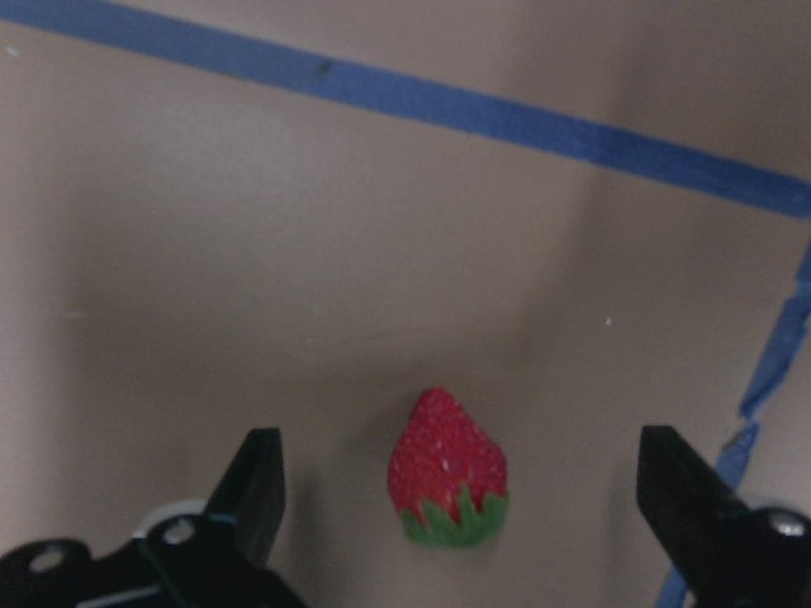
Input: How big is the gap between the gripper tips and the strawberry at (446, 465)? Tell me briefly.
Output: The distance separating the strawberry at (446, 465) from the fingertips is 13mm.
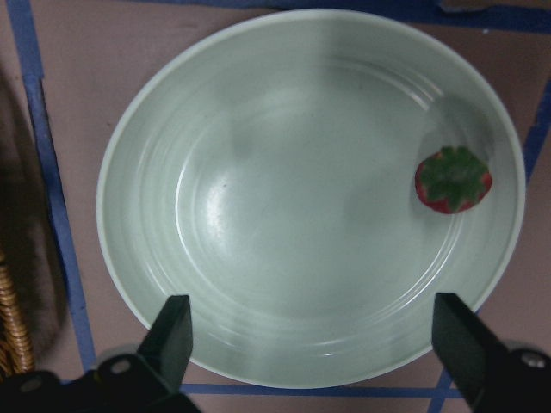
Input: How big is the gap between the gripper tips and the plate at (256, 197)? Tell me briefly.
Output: The distance separating the plate at (256, 197) from the fingertips is 64mm.
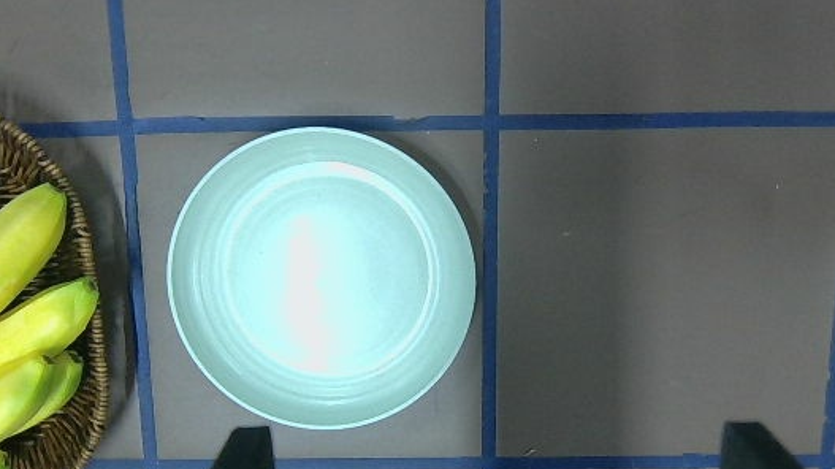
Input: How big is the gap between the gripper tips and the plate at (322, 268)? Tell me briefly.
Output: The distance separating the plate at (322, 268) from the fingertips is 349mm.
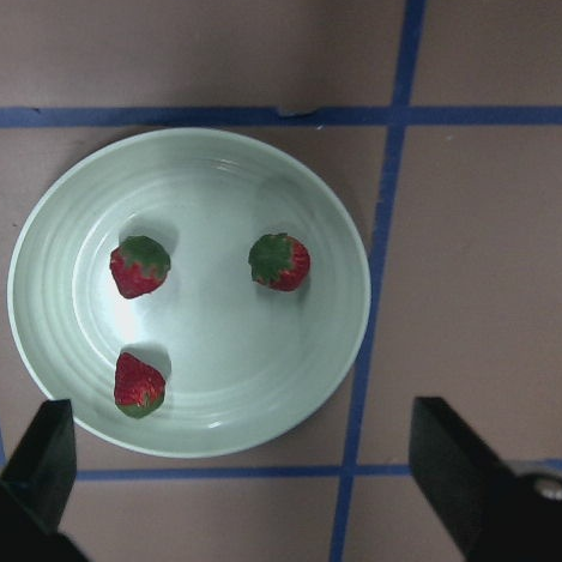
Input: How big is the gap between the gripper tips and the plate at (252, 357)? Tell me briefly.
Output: The distance separating the plate at (252, 357) from the fingertips is 185mm.
